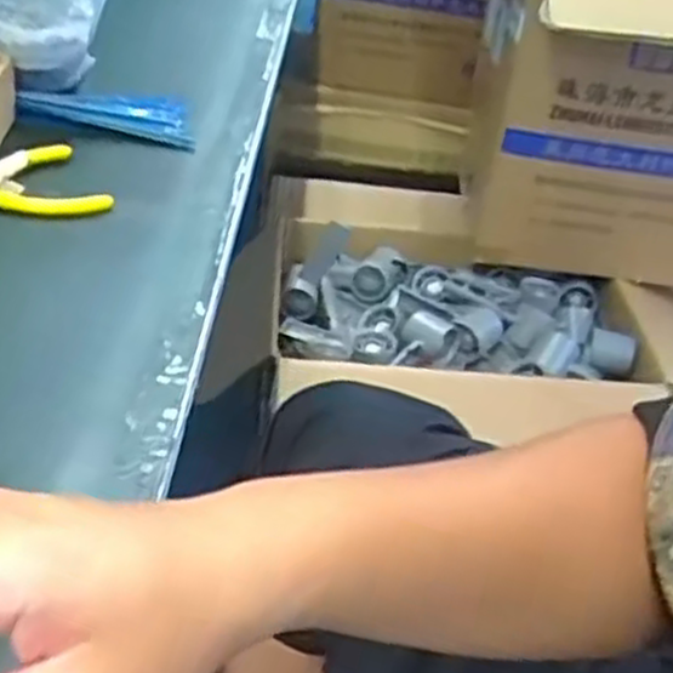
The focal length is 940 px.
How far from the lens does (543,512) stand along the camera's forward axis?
0.388 metres

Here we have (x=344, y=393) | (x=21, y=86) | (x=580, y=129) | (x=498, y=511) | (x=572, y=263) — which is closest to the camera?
(x=498, y=511)

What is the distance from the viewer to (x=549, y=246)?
4.463 feet

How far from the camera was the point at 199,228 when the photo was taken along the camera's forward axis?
0.683 metres

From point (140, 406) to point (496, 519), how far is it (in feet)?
0.739

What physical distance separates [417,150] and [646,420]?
1622mm

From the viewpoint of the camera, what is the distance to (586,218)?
1324 mm

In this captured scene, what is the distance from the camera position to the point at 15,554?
25.4 cm

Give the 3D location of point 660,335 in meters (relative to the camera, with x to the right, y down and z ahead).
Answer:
(0.500, -0.002, 1.451)

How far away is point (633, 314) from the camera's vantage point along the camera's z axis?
1.426 meters

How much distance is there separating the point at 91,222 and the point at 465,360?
68.7 centimetres

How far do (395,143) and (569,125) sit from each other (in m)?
0.788

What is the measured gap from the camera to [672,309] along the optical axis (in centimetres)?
142.3

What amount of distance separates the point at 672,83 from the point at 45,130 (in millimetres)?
801

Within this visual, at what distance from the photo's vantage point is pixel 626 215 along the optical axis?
1312mm

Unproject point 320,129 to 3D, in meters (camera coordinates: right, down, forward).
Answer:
(-0.034, -0.447, 2.011)

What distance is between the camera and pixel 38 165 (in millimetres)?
732

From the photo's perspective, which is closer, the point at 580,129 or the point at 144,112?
the point at 144,112

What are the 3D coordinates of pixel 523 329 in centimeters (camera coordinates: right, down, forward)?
(25.9, -1.0, 130.1)

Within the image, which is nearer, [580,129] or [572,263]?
[580,129]

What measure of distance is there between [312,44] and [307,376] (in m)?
1.060

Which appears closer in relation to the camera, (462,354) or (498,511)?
(498,511)

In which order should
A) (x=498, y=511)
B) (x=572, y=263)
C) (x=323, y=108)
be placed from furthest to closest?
(x=323, y=108), (x=572, y=263), (x=498, y=511)
